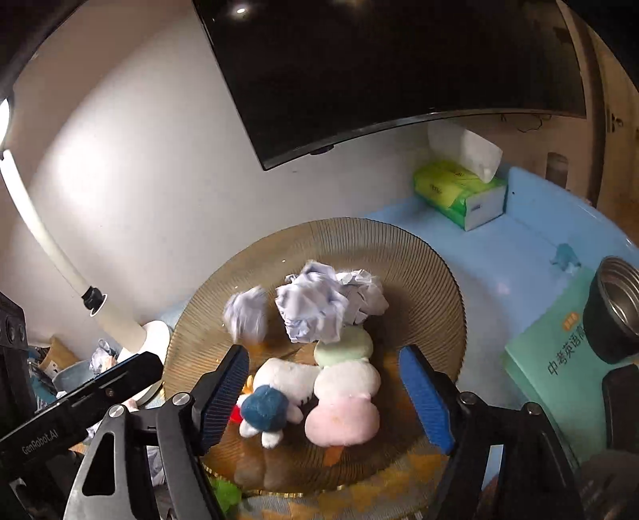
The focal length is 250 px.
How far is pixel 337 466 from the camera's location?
0.126m

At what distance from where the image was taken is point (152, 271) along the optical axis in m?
0.330

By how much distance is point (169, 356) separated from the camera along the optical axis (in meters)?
0.201

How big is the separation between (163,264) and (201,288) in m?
0.137

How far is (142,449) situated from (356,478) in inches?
4.08

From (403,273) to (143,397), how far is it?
362 millimetres

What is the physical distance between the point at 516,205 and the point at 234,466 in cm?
46.2

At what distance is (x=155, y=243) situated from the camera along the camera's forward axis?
0.309 m

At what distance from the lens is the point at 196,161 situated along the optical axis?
0.876ft

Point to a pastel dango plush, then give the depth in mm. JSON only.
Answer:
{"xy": [344, 392], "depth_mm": 170}

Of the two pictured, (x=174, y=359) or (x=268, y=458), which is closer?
(x=268, y=458)

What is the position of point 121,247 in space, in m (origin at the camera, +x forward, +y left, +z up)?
(0.286, 0.315, 0.055)

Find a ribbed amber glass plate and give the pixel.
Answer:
(419,264)

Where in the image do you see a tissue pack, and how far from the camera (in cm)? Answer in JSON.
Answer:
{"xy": [459, 192], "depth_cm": 28.4}

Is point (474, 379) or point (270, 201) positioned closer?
point (474, 379)

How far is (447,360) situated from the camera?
0.136 m

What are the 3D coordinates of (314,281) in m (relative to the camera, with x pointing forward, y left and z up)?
(0.198, 0.007, 0.001)

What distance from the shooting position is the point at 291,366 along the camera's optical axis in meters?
0.204

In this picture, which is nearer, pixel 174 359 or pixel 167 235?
pixel 174 359

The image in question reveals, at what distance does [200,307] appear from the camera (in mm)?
255
